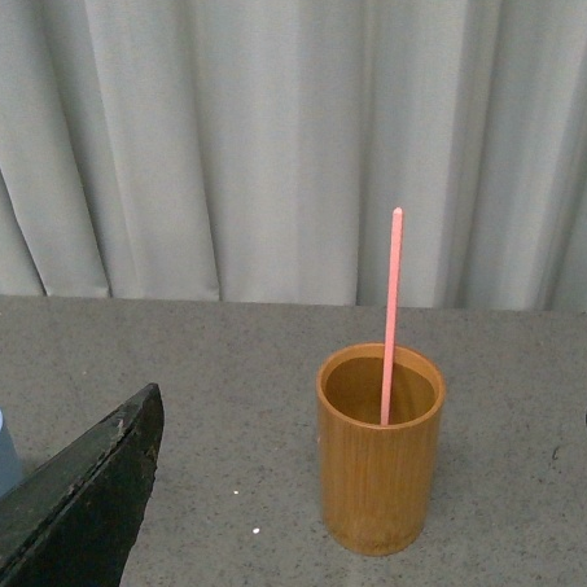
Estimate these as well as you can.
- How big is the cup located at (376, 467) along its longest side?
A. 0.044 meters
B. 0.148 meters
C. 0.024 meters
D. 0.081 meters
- B. 0.148 meters
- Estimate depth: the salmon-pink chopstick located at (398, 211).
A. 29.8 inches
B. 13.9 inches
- B. 13.9 inches
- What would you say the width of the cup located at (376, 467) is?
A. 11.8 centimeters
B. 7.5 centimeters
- B. 7.5 centimeters
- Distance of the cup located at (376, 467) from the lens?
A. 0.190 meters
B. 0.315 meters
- B. 0.315 meters
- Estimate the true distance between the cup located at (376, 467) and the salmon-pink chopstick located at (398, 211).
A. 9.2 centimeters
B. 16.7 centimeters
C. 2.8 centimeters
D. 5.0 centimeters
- B. 16.7 centimeters
